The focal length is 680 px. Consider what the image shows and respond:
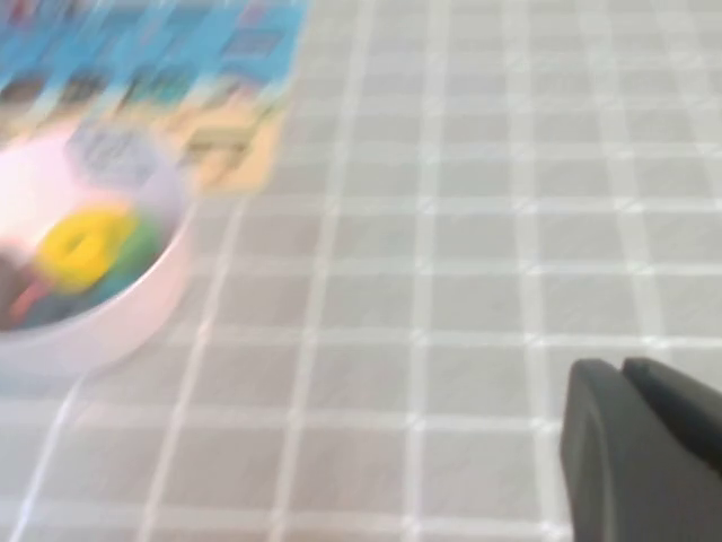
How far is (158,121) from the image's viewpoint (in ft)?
1.259

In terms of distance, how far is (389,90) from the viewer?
1.307 ft

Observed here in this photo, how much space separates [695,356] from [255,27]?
1.059ft

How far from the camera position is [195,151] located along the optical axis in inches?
14.39

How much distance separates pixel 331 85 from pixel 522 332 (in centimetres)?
19.9

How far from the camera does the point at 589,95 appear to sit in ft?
1.253

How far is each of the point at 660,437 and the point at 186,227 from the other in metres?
0.231

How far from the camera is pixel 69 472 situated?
0.259 m

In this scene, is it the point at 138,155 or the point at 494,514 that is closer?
the point at 494,514

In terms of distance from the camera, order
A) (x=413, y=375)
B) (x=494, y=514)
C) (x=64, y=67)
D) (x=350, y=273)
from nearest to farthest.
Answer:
(x=494, y=514)
(x=413, y=375)
(x=350, y=273)
(x=64, y=67)

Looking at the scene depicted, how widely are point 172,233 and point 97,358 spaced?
0.218ft

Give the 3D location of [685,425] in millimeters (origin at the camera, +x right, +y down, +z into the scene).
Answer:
(44, 19, 91)

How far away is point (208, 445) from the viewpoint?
26.7 cm

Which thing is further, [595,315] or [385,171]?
[385,171]

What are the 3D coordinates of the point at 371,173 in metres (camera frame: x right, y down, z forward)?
(0.010, -0.056, 0.357)

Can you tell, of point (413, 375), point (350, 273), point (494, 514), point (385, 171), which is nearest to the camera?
point (494, 514)

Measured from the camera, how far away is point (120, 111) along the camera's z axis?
392mm

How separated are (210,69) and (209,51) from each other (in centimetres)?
2.0

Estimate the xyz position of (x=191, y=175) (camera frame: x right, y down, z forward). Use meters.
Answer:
(-0.084, -0.054, 0.358)

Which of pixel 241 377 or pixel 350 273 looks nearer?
pixel 241 377

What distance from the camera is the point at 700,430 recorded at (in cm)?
9.0

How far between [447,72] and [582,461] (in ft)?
1.099

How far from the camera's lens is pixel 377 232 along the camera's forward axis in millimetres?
331
